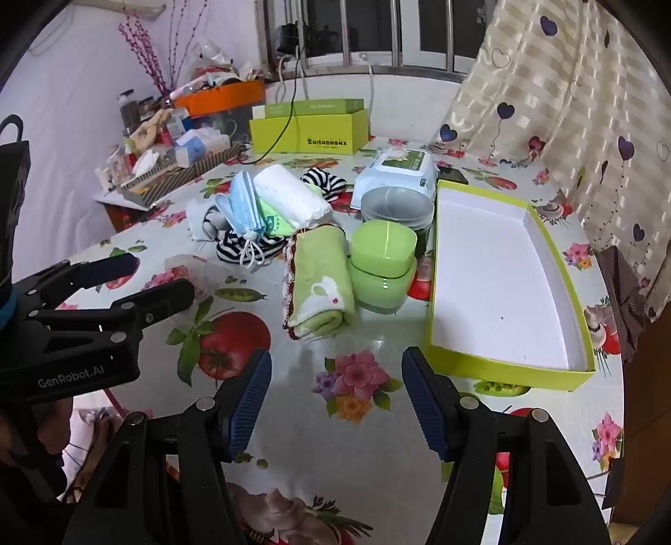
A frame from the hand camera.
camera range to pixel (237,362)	0.185 m
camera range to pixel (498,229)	0.294 m
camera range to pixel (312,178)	0.337 m
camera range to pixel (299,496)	0.114 m
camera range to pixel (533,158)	0.431 m
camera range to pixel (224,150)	0.550 m
